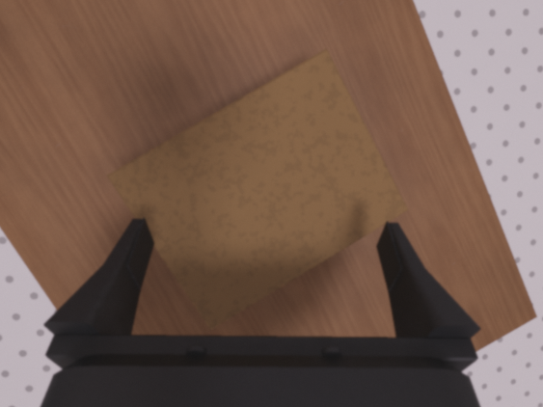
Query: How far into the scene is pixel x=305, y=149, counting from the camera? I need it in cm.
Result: 14.3
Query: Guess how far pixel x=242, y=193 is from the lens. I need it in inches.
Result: 5.6
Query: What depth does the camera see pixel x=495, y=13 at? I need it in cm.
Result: 17.5
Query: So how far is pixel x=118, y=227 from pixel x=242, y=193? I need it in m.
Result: 0.070
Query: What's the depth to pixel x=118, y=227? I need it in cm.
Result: 16.7
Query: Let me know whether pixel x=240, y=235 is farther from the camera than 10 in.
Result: nope
